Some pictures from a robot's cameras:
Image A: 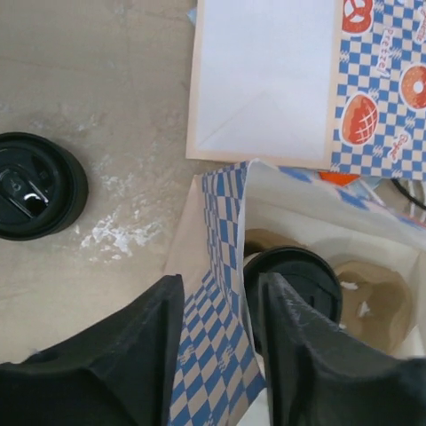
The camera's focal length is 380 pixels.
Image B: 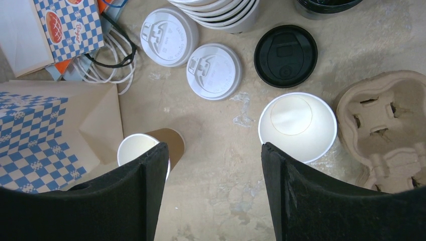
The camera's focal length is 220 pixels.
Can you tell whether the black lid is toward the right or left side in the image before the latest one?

left

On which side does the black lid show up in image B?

right

